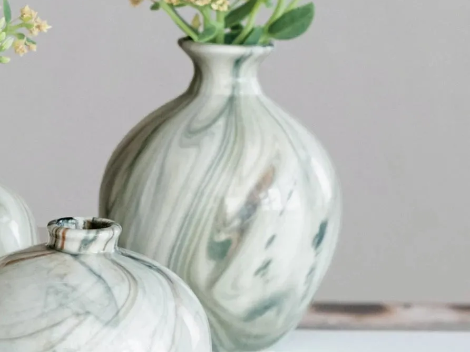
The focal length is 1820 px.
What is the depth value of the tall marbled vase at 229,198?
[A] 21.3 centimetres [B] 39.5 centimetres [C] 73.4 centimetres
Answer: [C] 73.4 centimetres
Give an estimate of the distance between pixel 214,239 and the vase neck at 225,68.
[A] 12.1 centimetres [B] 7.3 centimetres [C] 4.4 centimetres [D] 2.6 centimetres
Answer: [B] 7.3 centimetres
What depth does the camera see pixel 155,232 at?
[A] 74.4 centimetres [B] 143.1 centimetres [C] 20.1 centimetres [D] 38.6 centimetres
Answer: [A] 74.4 centimetres
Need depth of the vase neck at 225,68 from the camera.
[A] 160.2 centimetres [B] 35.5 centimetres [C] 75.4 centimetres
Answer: [C] 75.4 centimetres
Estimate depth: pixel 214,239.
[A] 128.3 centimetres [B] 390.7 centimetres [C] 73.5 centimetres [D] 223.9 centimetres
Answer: [C] 73.5 centimetres
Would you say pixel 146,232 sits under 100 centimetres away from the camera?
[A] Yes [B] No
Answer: [A] Yes
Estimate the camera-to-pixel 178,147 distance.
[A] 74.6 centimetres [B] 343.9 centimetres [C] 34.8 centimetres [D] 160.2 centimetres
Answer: [A] 74.6 centimetres
